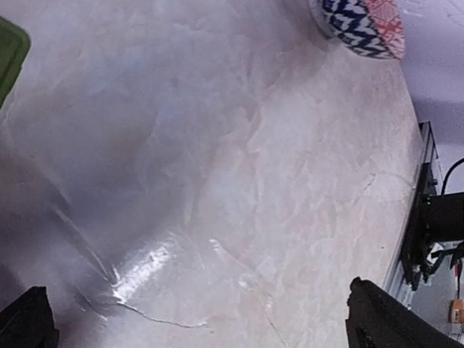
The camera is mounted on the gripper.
What's the along-axis gap between the gripper tips and the red patterned bowl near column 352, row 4 in metres? Number only.

0.168

Would the jaws have to travel up or down in the wrist-cam image to be aimed directly at the red patterned bowl?

up

The red patterned bowl sideways from the fingers: how far in metres? Number only. Use signs: + is right.

0.107

